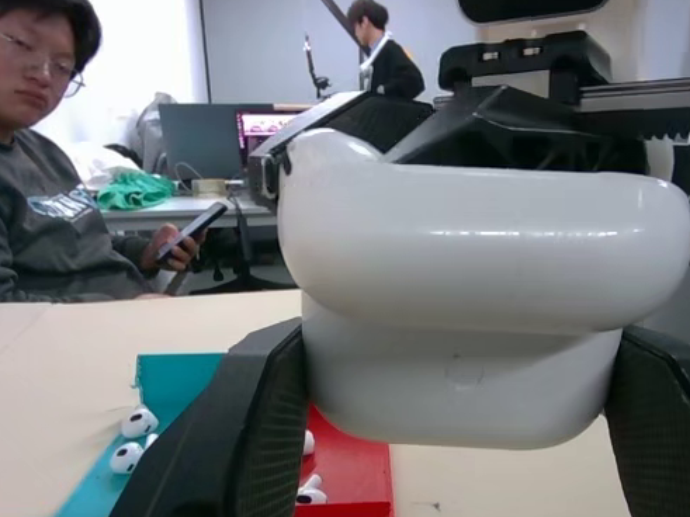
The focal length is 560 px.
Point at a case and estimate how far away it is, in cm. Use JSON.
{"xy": [482, 301], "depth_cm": 7.0}
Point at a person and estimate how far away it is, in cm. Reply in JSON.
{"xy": [40, 173], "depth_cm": 87.7}
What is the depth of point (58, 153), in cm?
94.6
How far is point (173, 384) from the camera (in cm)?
35.6
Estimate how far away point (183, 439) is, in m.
0.066
